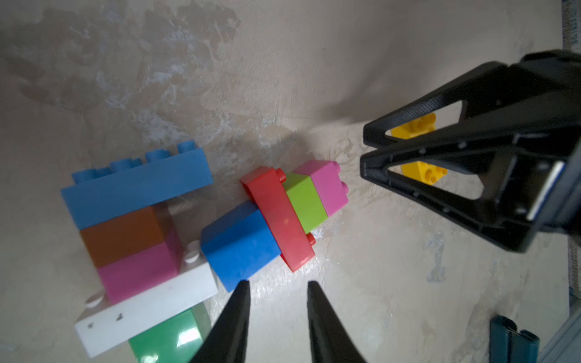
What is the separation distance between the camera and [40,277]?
109 mm

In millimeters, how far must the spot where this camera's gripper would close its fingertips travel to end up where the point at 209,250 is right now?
44

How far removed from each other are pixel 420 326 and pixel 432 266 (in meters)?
0.064

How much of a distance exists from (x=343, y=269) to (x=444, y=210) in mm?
95

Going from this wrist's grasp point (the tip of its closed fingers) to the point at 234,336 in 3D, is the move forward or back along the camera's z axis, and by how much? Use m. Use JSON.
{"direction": "back", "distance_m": 0.030}

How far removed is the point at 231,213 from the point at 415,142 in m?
0.112

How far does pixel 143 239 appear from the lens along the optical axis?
0.095m

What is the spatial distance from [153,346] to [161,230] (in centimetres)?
5.5

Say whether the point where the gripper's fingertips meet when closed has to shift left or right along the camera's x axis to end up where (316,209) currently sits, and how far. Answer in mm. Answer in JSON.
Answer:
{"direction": "right", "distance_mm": 22}

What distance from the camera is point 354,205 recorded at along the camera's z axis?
0.574 ft

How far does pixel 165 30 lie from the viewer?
11.9 cm

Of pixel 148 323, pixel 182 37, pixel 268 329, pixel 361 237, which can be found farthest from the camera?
pixel 361 237

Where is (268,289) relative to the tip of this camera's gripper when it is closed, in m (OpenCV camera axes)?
(-0.010, 0.030, 0.059)

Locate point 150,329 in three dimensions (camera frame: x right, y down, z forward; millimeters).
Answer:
(-64, 71, 100)

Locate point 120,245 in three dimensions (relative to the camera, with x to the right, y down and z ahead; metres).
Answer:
(-0.073, 0.030, 0.092)

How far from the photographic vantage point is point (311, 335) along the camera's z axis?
0.290 ft

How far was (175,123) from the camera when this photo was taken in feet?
0.406

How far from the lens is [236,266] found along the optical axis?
11.5cm

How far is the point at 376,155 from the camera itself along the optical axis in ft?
0.383

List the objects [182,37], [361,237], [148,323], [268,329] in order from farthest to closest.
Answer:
[361,237] > [268,329] > [182,37] > [148,323]

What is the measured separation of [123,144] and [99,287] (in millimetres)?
80

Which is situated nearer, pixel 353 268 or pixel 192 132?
pixel 192 132

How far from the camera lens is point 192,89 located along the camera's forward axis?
0.126m

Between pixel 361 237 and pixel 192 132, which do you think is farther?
pixel 361 237

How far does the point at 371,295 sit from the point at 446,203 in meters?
0.127

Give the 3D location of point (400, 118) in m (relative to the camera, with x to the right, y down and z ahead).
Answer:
(0.080, -0.036, 0.136)
